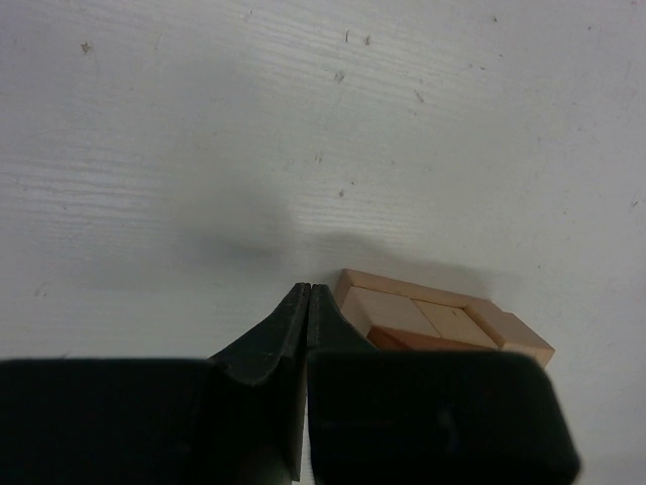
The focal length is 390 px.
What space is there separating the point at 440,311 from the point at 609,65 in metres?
0.135

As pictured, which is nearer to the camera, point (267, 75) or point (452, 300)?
point (267, 75)

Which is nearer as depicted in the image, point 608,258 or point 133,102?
point 133,102

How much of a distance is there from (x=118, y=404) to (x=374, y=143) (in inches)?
5.72

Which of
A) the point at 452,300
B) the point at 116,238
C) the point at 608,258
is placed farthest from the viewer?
the point at 608,258

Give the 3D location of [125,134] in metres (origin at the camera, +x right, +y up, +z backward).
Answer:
(-0.073, 0.039, -0.139)

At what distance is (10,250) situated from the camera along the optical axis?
0.145m

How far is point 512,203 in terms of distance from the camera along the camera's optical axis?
193 millimetres

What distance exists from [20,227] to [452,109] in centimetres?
17.4

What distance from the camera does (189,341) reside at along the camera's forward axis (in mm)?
178

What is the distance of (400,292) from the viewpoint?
0.596 feet

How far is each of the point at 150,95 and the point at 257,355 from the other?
104 mm

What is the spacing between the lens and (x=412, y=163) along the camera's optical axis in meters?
0.171

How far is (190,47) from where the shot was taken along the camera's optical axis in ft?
0.438

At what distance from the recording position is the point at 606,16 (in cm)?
16.6

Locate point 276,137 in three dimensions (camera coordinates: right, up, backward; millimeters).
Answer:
(-21, 42, -152)

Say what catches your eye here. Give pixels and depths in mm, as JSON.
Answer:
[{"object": "blocks", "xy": [444, 323], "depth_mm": 166}]

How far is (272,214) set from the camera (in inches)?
6.47
